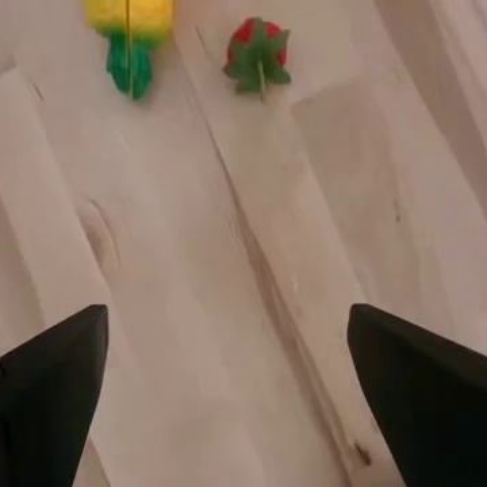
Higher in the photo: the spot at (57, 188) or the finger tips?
The spot at (57, 188) is higher in the photo.
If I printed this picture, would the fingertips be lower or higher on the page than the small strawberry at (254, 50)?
In the picture, the fingertips appear lower than the small strawberry at (254, 50).
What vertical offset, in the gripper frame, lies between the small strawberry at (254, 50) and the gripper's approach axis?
To line the gripper up with the small strawberry at (254, 50) in its own frame, it must move 0.071 metres up.
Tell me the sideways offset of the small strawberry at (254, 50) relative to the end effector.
With respect to the gripper tips, the lateral displacement of the small strawberry at (254, 50) is 0.020 metres to the right.
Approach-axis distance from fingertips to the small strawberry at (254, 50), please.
The small strawberry at (254, 50) lies ahead of the gripper tips, along the gripper axis, by 0.150 metres.
